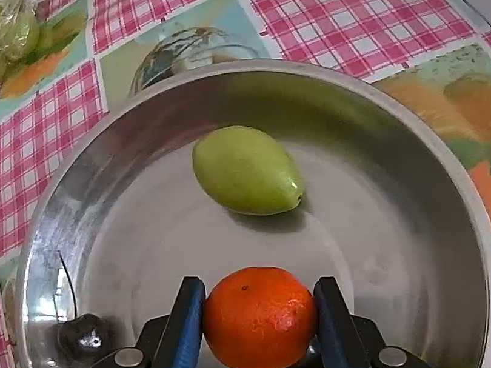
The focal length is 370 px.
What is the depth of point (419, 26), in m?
0.20
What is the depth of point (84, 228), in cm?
19.6
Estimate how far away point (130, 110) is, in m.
0.19
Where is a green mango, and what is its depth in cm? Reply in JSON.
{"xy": [242, 165], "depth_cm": 16.0}
